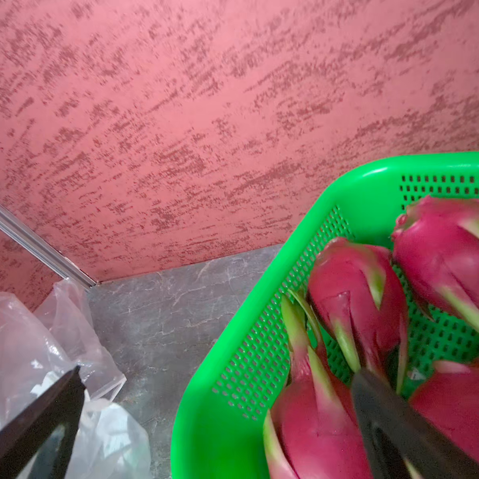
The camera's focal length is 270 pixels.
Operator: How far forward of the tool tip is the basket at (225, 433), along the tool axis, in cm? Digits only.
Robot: 9.0
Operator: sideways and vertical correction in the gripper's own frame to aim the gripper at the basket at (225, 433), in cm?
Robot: right: 0.7, then down: 18.8
